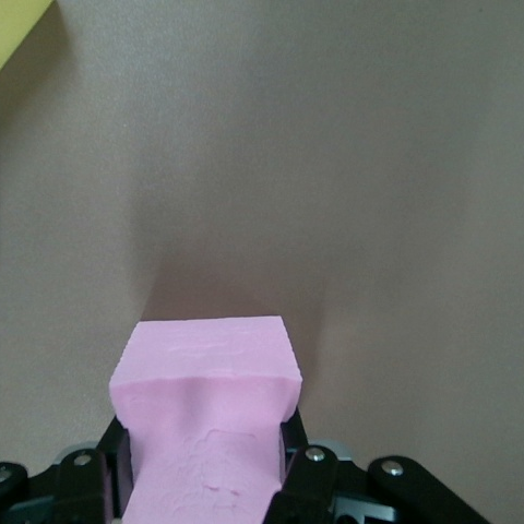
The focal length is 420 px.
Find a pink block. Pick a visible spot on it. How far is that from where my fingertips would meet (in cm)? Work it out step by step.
Where the fingertips would meet: pixel (209, 417), depth ~ 16.4 cm
Pink block: pixel (204, 390), depth ~ 12.6 cm
Forward = object depth - fingertip depth = 12.6 - 16.4 = -3.8 cm
Right of the fingertips ~ 0.1 cm
Down from the fingertips ~ -2.2 cm
Distance = sqrt(forward**2 + right**2 + down**2) = sqrt((-3.8)**2 + 0.1**2 + (-2.2)**2) = 4.4 cm
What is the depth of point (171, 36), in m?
0.169
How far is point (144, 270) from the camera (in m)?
0.184
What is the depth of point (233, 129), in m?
0.175
